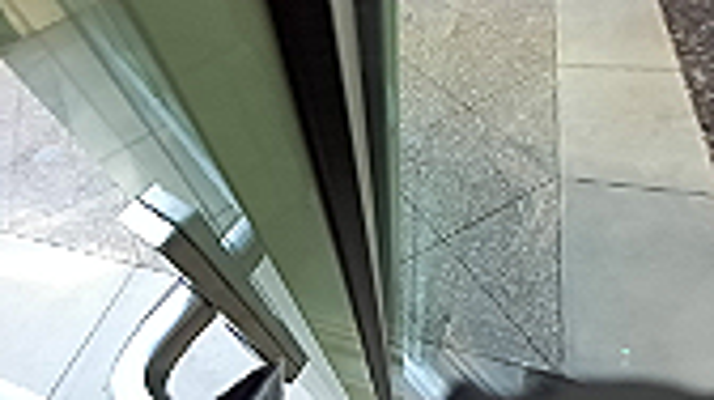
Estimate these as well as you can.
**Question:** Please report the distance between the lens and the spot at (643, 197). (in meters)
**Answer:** 1.124m.

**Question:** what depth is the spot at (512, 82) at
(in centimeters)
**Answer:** 144.8cm.

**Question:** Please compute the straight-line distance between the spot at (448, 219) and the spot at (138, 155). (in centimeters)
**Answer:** 108.7cm.

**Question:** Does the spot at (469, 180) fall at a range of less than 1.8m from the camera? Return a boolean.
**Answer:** True

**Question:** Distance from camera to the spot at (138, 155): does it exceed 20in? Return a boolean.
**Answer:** False

